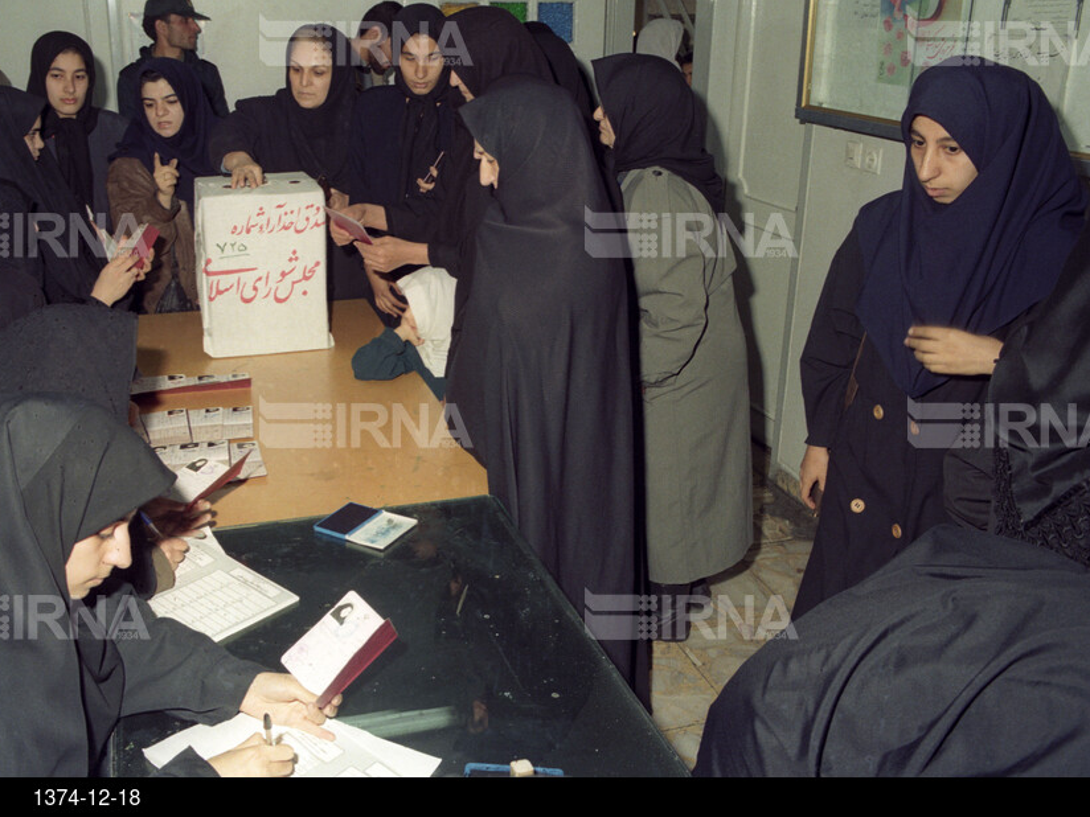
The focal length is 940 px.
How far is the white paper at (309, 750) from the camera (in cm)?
122.2
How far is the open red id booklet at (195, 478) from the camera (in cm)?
183.0
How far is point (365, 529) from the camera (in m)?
1.745
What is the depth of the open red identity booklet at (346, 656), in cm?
138.6
